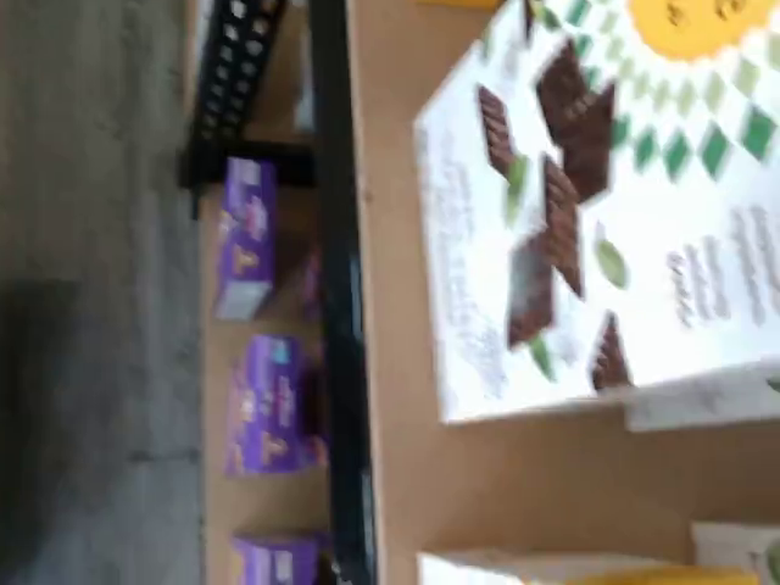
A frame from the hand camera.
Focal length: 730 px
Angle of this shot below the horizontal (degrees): 66 deg
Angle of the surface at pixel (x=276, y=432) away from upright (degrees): 89 deg
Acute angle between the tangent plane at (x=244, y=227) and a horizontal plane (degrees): 15 deg
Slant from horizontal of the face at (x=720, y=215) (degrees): 88 deg
